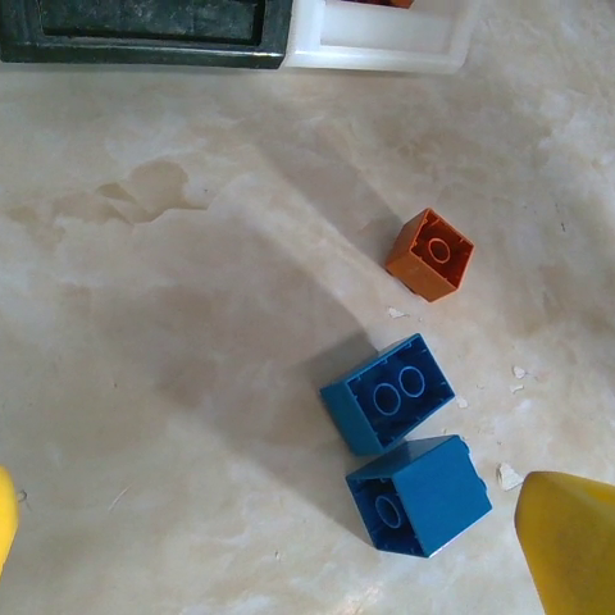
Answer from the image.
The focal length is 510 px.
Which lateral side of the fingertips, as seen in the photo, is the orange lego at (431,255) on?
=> right
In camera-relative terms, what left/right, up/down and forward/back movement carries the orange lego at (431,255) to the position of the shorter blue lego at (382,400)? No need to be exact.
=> 3 centimeters left; 6 centimeters down; 3 centimeters back
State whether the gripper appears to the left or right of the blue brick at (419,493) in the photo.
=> left
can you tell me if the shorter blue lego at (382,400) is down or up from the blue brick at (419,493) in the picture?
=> up
